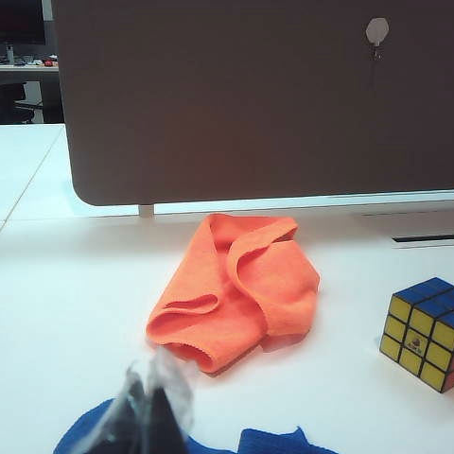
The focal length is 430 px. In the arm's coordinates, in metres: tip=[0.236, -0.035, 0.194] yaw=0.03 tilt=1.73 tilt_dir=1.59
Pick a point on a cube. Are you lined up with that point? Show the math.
Cube: at (431, 333)
Going straight down, the gripper lands: below the image
Error right in the image ≈ 0.188 m
Error up in the image ≈ 0.202 m
Image right, in the arm's axes = (cos(yaw), sin(yaw)) = (cos(0.03), sin(0.03)) = (1.000, 0.030)
Image up, in the arm's axes = (-sin(yaw), cos(yaw)) = (-0.030, 1.000)
Move = error right · image right + error up · image up = 0.188 · (1.000, 0.030) + 0.202 · (-0.030, 1.000) = (0.182, 0.208) m
Goal = tip + move = (0.236, -0.035) + (0.182, 0.208) = (0.418, 0.173) m
Distance to move = √(0.182² + 0.208²) = 0.276 m
Lined up (within 0.02 m)? 0.276 ≥ 0.02, so no
